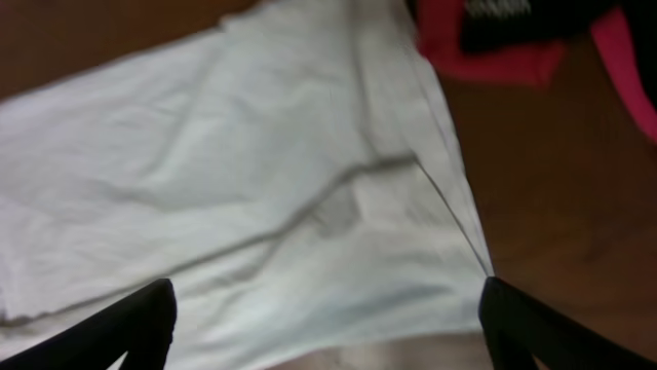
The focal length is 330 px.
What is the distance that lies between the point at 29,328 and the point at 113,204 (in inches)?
7.05

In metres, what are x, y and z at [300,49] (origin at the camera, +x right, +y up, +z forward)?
(-0.021, 0.113, 0.281)

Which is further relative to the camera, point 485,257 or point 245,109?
point 245,109

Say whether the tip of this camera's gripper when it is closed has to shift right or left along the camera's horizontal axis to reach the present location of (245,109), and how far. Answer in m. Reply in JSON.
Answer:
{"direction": "left", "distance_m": 0.070}

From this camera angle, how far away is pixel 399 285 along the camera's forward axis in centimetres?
27.8

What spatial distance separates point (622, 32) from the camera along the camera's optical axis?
0.226 metres

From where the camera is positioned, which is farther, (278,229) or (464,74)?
(278,229)

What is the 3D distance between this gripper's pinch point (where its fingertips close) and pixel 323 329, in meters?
0.220

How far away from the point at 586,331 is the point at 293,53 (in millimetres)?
270

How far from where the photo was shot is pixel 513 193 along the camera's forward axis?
257mm

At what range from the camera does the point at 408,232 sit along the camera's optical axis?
27.4cm

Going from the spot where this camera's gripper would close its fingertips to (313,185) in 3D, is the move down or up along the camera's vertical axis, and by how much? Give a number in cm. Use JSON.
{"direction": "up", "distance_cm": 3.3}

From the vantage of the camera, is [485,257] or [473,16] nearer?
[473,16]

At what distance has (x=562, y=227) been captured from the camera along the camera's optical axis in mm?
251

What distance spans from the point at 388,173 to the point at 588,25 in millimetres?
168

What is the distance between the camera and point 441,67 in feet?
0.834

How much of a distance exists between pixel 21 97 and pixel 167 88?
17.2cm

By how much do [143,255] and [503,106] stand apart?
1.141 ft

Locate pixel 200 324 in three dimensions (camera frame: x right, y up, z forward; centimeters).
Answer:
(-11.9, -13.5, 31.7)

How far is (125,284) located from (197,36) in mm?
250

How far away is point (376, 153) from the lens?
27.5 centimetres

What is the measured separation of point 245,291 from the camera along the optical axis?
30.5 centimetres

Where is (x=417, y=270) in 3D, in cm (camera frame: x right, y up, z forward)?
(7.6, -7.2, 27.4)

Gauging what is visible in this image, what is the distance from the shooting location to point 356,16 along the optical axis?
0.271 metres

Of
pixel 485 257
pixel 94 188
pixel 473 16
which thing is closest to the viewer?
pixel 473 16

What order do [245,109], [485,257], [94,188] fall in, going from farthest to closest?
[94,188] → [245,109] → [485,257]

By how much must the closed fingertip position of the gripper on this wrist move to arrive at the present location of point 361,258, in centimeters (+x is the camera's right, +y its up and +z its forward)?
(3.1, -2.9, 18.8)
